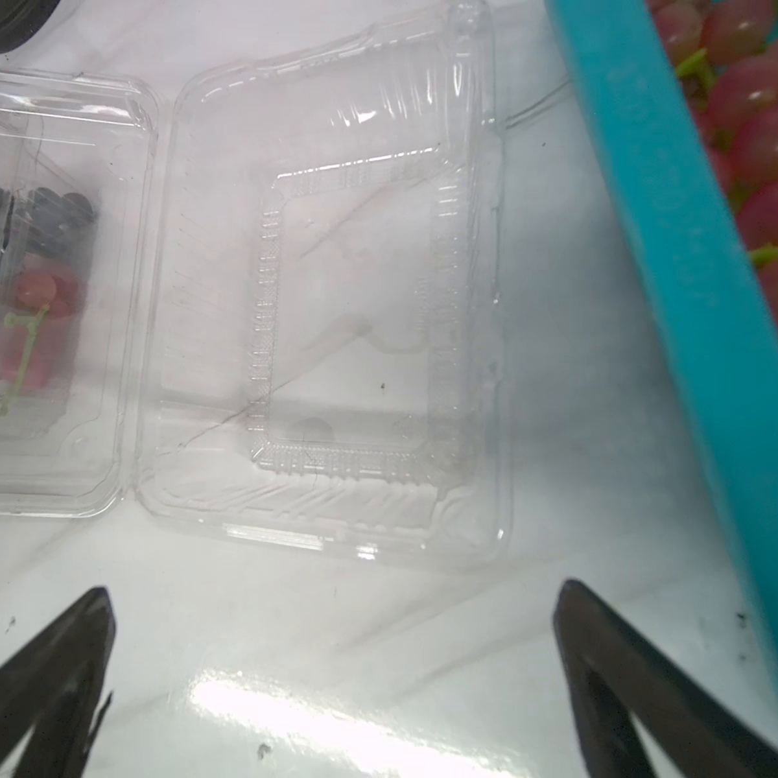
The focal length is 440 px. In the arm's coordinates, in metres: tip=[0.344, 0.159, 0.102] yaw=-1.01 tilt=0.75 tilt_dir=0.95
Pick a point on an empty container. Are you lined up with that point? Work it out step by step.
Empty container: at (345, 303)
Spot straight below the gripper: (403, 557)
Error right in the picture: about -0.023 m
Error up in the picture: about 0.106 m
Picture right, in the arm's axes = (cos(yaw), sin(yaw)) = (cos(-1.01), sin(-1.01)) = (0.532, -0.847)
Picture up, in the arm's axes = (-sin(yaw), cos(yaw)) = (0.847, 0.532)
Move = error right * picture right + error up * picture up = -0.023 * (0.532, -0.847) + 0.106 * (0.847, 0.532) = (0.078, 0.076) m
New position = tip + move = (0.344, 0.159) + (0.078, 0.076) = (0.422, 0.235) m
Distance to move = sqrt(0.078^2 + 0.076^2) = 0.109 m
Lined up (within 0.02 m)? 0.109 >= 0.02, so no
